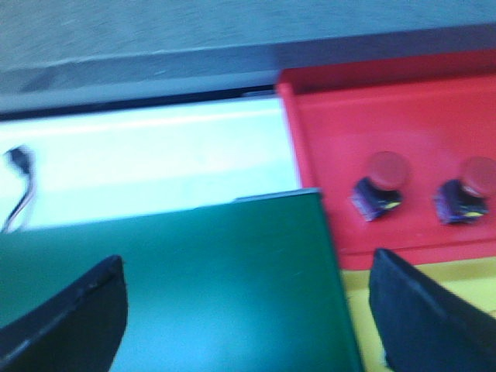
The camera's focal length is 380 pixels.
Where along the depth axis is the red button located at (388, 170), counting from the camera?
Approximately 33.3 cm.
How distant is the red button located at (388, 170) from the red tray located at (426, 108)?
Roughly 16.9 cm in a straight line.
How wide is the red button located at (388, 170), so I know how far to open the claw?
3.6 cm or so.
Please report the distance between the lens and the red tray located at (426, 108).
About 45.4 cm.
